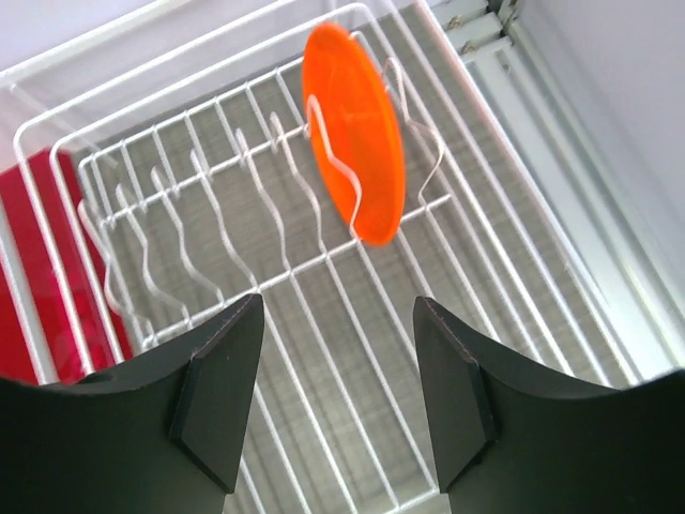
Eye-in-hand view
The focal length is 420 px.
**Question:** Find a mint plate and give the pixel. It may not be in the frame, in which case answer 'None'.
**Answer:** None

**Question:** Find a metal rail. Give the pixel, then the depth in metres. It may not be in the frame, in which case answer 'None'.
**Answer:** column 512, row 91, 0.39 m

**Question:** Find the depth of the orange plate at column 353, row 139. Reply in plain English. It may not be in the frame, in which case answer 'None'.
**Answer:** The camera is 0.27 m from the orange plate at column 353, row 139.

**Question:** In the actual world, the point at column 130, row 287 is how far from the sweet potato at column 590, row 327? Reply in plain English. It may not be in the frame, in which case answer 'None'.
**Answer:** None

